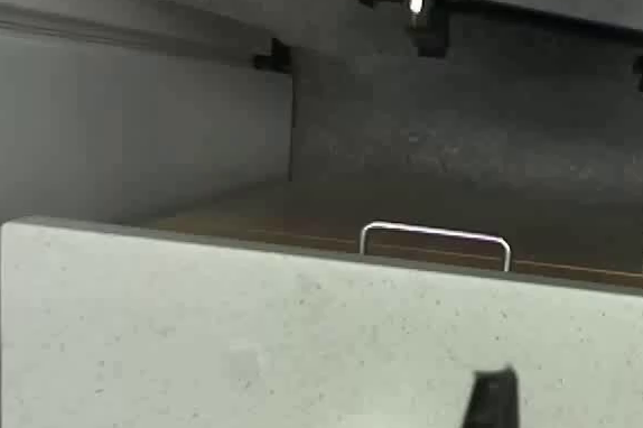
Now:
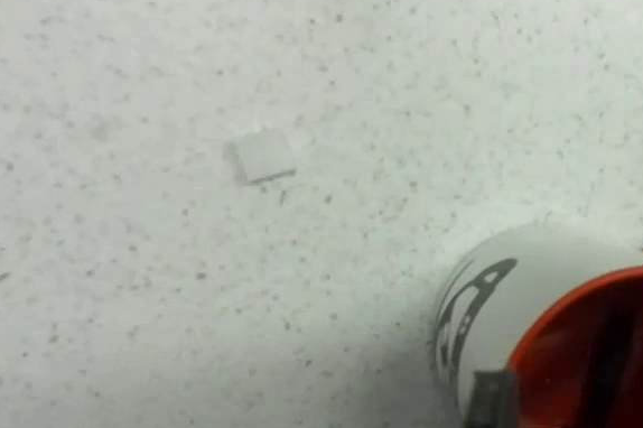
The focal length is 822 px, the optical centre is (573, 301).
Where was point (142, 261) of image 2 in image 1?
[167, 400]
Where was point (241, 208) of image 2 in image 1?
[224, 386]
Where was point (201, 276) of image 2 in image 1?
[194, 415]
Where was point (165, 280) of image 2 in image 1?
[176, 412]
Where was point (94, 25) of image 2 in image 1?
[176, 281]
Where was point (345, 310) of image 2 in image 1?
out of view
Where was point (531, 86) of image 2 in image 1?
[403, 359]
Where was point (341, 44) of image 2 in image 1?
[299, 315]
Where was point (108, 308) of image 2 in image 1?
[144, 418]
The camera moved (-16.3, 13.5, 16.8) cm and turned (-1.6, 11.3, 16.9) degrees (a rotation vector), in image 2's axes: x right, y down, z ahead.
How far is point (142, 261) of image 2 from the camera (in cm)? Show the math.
Match in image 1: (167, 400)
Lens distortion: small
Corrected for the turn = (167, 400) rotated by (1.6, -11.3, -16.9) degrees = (-3, 541)
Shift in y = 541 − 261 = 280 px
Pixels from centre = 541 − 301 = 240 px
Depth = (focal length × move down − pixels from centre × move ahead) / shift = (822 × 13.5 − 240 × 16.8) / 280 = (11097 − 4032) / 280 = 7065 / 280 = 25.2 cm
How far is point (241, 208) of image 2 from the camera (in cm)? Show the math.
Match in image 1: (224, 386)
Lens distortion: small
Corrected for the turn = (224, 386) rotated by (1.6, -11.3, -16.9) degrees = (60, 504)
Shift in y = 504 − 208 = 296 px
Pixels from centre = 504 − 301 = 203 px
Depth = (focal length × move down − pixels from centre × move ahead) / shift = (822 × 13.5 − 203 × 16.8) / 296 = (11097 − 3410.4) / 296 = 7686.6 / 296 = 26.0 cm
